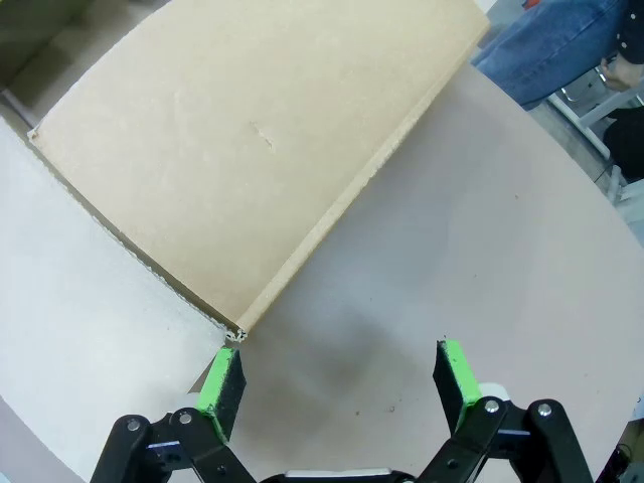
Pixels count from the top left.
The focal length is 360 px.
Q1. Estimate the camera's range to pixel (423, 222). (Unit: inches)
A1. approx. 10.7 inches

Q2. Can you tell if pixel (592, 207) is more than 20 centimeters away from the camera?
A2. yep

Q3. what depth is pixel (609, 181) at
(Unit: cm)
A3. approx. 124.4 centimeters

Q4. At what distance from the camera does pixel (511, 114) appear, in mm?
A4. approx. 303 millimeters

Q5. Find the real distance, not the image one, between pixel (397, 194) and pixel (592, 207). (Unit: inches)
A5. approx. 8.9 inches

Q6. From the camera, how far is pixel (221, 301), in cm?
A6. approx. 13.9 centimeters

